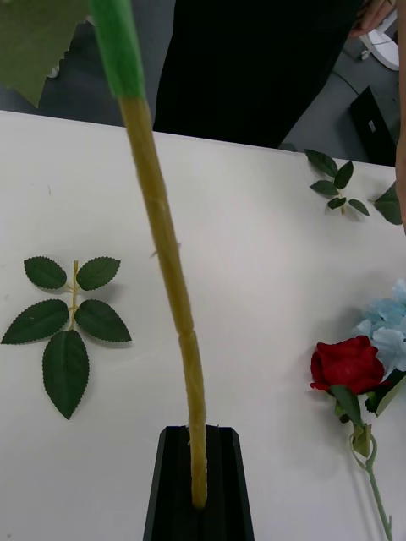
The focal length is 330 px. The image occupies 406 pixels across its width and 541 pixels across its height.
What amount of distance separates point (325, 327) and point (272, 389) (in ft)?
0.41

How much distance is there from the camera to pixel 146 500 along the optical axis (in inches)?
11.42

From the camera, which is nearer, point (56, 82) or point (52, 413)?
point (52, 413)

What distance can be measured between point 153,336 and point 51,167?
0.23 meters

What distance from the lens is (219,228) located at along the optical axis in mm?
445

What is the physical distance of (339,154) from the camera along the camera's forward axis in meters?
2.11

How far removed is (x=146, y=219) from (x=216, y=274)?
0.11 metres

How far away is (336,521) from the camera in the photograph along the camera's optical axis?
1.160 feet

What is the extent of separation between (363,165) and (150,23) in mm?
1776

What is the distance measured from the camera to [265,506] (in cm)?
32.9

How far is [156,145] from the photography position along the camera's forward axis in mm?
459

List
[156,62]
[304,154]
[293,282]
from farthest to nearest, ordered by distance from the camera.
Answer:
[156,62]
[304,154]
[293,282]

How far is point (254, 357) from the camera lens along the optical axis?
390 millimetres

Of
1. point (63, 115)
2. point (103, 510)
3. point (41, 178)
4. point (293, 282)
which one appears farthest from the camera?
point (63, 115)

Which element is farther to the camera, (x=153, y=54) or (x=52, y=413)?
(x=153, y=54)

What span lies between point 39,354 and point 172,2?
95.12 inches

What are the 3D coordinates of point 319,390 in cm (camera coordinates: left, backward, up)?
(-14.7, -41.1, -15.0)

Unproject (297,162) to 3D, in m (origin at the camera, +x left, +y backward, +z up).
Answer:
(-0.167, -0.575, 0.188)

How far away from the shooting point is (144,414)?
31.6 cm

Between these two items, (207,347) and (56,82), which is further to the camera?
(56,82)

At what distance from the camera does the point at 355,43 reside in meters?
2.90

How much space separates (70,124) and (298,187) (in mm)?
355

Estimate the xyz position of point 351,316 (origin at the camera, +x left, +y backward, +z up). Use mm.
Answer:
(-220, -484, -67)
